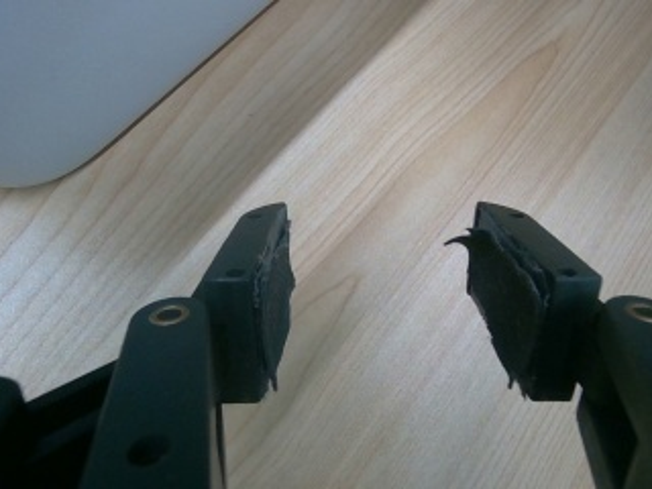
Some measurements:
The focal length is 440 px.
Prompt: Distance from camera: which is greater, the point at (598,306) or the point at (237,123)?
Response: point at (237,123)

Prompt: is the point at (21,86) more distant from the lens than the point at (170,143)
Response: Nope.

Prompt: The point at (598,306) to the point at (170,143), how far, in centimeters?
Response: 14.3

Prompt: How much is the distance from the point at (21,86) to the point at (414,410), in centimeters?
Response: 14.8

